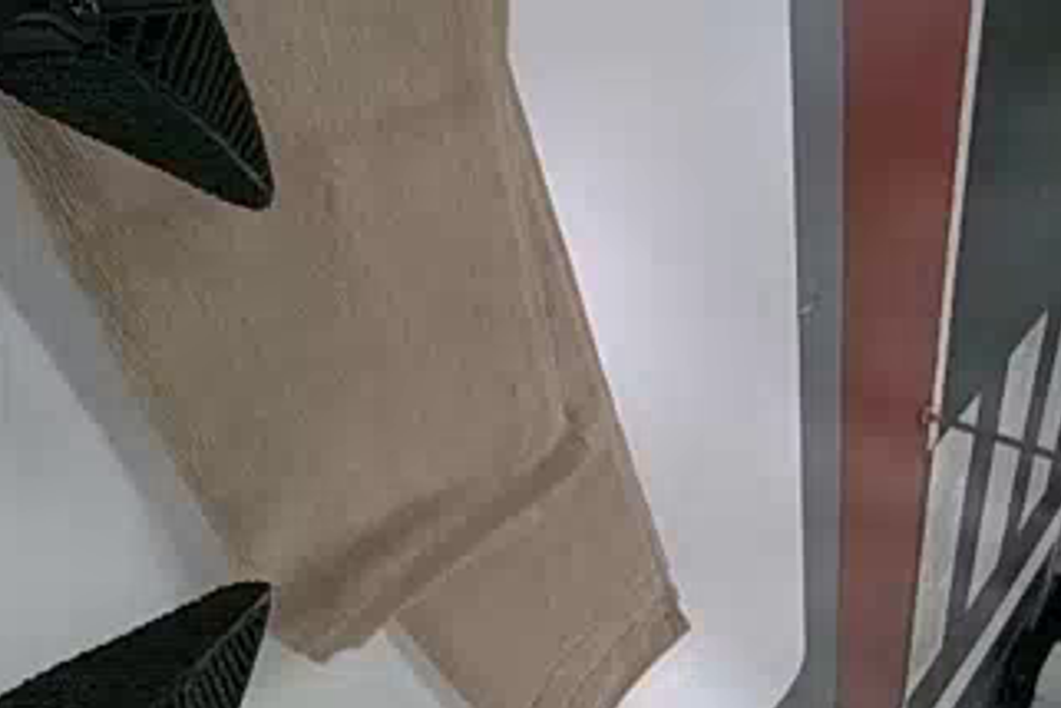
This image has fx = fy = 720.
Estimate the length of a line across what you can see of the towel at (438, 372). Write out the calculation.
True size ≈ 19.5 cm
Endpoints: (187, 482), (581, 311)
Apparent size = √((581 - 187)² + (482 - 311)²) = 430 px
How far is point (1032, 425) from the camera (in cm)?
476.7
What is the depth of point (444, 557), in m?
0.335
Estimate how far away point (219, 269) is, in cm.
24.1
